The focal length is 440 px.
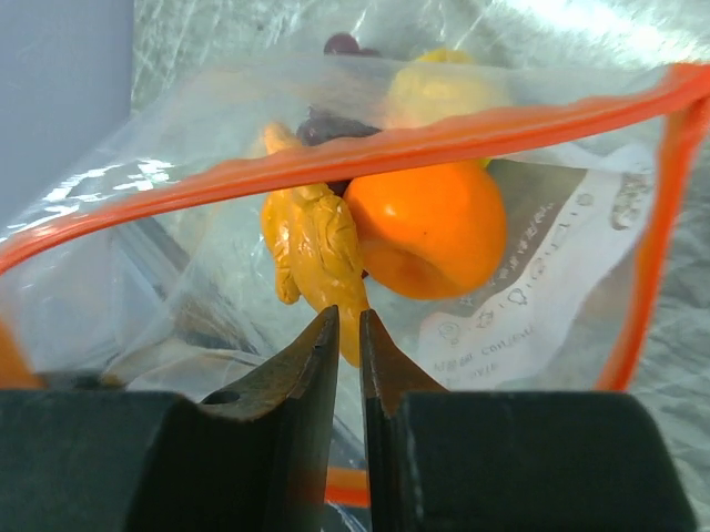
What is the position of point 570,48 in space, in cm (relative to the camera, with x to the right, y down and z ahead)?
(10.2, -10.6, 21.2)

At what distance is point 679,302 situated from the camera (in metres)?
0.209

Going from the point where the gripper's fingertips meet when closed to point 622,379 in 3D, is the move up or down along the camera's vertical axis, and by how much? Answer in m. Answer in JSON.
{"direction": "down", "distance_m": 0.042}

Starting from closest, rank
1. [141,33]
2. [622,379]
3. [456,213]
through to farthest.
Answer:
[456,213] < [622,379] < [141,33]

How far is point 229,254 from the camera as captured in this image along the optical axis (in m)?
0.454

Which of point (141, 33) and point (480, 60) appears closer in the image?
point (480, 60)

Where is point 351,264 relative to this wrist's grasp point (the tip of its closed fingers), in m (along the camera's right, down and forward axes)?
(0.000, -0.018, 0.028)

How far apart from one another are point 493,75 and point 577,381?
0.582 ft

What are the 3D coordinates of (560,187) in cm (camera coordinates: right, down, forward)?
(10.0, -3.8, 22.0)

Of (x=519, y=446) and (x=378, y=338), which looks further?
(x=378, y=338)

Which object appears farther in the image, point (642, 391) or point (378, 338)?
point (642, 391)

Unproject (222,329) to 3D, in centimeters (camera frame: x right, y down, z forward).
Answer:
(-15.7, 7.4, 48.6)

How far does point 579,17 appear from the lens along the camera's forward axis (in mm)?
206

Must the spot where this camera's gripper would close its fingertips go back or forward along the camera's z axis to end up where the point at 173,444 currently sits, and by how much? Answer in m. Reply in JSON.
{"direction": "back", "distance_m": 0.111}

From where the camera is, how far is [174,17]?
0.414 meters

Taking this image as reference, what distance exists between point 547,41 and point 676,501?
23.9 cm

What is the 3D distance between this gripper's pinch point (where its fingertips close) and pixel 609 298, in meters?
0.155

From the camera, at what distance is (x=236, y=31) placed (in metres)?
0.363

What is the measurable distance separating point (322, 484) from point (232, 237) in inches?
13.98

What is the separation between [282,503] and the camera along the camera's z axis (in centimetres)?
7.0

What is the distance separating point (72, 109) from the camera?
499 millimetres

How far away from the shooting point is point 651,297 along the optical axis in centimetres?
21.0

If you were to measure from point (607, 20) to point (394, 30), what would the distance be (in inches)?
4.79

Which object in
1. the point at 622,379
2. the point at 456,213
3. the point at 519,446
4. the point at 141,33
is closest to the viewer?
the point at 519,446

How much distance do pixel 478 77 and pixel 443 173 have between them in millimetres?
83

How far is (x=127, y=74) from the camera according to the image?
50.3 centimetres
